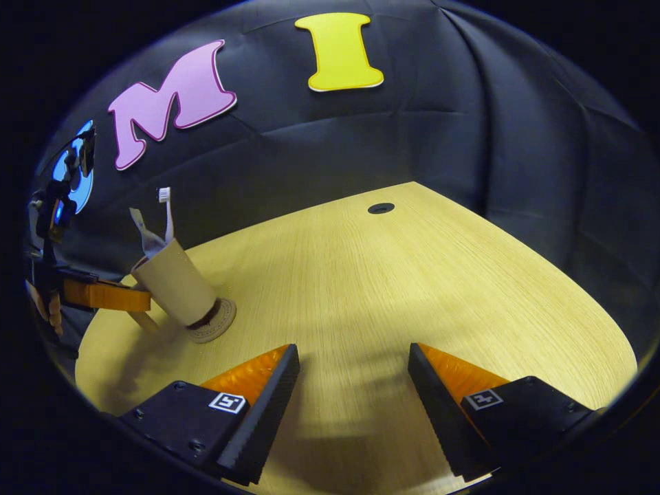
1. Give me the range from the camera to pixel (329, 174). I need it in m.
Its depth is about 0.490 meters.
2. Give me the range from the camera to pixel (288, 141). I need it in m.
Its depth is about 0.424 meters.
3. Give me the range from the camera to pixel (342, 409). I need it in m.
Its depth is about 0.123 meters.
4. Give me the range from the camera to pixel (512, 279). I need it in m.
Its depth is about 0.175 meters.
